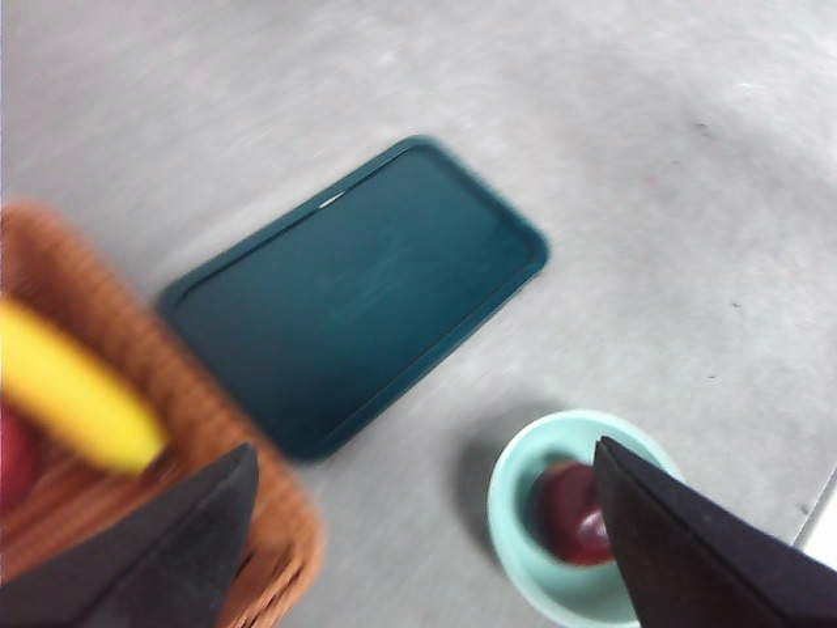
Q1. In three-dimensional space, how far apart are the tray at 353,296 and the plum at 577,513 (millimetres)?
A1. Approx. 211 mm.

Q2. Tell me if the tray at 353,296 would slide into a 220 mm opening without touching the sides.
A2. Yes.

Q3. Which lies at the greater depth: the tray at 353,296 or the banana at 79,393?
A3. The tray.

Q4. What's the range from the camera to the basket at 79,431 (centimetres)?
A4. Approx. 32 cm.

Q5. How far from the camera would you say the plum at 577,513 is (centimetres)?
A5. Approx. 34 cm.

